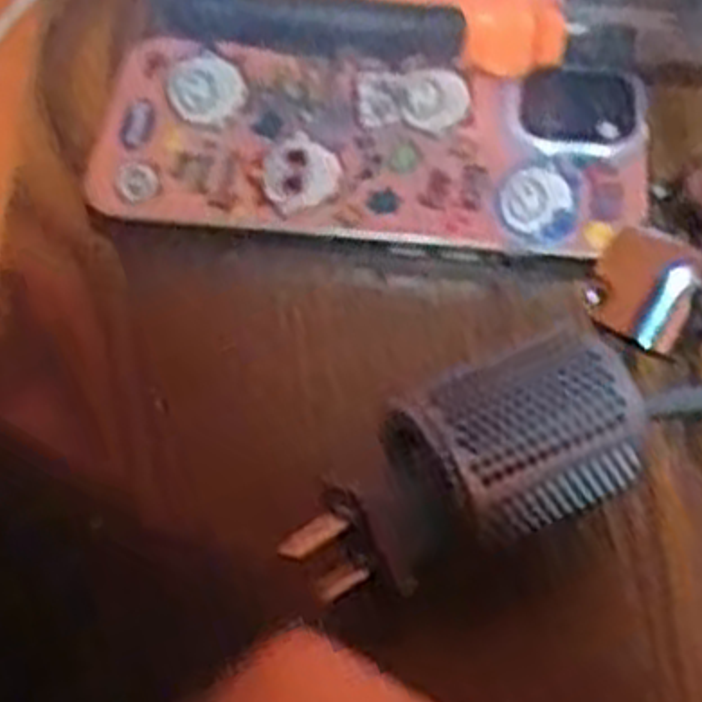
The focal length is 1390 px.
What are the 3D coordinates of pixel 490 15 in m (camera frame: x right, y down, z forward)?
(0.036, -0.087, 0.365)

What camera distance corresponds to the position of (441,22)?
1.220 ft

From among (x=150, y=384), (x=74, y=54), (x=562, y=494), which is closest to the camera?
(x=562, y=494)

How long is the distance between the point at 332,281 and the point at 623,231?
0.073 metres

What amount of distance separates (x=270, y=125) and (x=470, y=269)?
2.71 inches

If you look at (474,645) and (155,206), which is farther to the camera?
(155,206)

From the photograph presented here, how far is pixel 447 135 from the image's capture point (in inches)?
14.53

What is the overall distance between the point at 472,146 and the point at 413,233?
3.1 cm

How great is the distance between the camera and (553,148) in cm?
36.6

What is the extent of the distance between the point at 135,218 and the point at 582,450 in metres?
0.138

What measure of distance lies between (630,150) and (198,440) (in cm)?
13.4

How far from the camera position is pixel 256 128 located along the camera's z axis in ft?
1.222

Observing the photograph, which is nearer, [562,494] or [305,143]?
[562,494]

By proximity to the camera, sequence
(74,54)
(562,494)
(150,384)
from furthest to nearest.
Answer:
(74,54), (150,384), (562,494)

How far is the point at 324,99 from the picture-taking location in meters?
0.377

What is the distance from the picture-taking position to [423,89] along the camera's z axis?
37.6 cm

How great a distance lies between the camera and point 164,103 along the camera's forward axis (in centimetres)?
37.4

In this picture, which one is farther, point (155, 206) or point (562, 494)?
point (155, 206)

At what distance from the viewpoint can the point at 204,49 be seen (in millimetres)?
385

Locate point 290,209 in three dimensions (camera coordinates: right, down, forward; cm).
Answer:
(-1.6, -3.6, 35.7)

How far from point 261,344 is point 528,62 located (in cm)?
10.4

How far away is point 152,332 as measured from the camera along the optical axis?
0.351 m

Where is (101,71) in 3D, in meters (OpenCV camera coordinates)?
(-0.070, -0.079, 0.386)
